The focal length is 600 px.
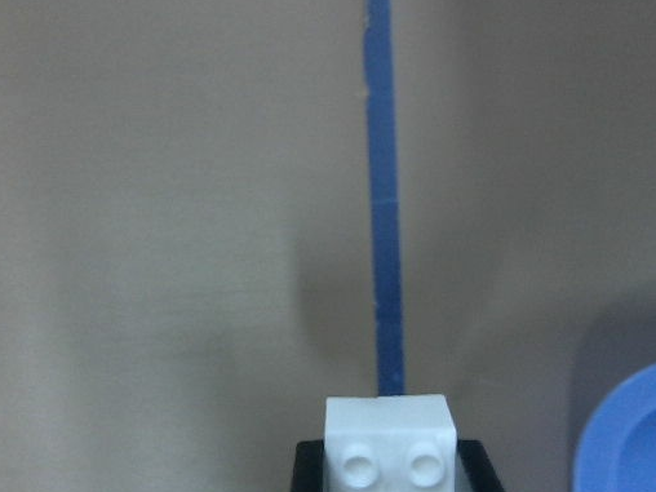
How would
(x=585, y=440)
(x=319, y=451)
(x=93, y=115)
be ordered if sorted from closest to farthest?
(x=319, y=451) < (x=585, y=440) < (x=93, y=115)

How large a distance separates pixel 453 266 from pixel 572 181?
51mm

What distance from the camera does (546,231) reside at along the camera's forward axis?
0.21 m

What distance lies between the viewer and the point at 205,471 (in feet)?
0.73

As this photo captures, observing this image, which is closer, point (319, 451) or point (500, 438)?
point (319, 451)

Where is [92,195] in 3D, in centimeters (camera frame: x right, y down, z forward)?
(-8.2, -1.7, 21.1)

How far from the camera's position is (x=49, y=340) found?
0.22m

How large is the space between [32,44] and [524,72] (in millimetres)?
166

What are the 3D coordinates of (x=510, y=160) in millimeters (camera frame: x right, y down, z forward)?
(63, -30, 208)

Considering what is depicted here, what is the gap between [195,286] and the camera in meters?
0.21

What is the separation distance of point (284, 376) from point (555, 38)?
15.1 centimetres

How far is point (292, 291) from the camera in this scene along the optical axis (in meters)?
0.21

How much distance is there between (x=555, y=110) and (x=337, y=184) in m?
0.08

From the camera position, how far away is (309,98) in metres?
0.21

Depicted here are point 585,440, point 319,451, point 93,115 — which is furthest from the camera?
point 93,115

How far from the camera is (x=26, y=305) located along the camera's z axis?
0.710 feet

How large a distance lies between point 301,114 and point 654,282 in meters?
0.14

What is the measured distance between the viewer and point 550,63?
8.01 inches

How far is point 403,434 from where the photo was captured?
0.14 m

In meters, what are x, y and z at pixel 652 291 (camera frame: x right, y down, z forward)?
(0.116, 0.016, 0.211)

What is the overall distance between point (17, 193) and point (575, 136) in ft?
0.64

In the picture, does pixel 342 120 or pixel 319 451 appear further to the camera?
pixel 342 120

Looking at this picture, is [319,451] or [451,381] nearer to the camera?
[319,451]
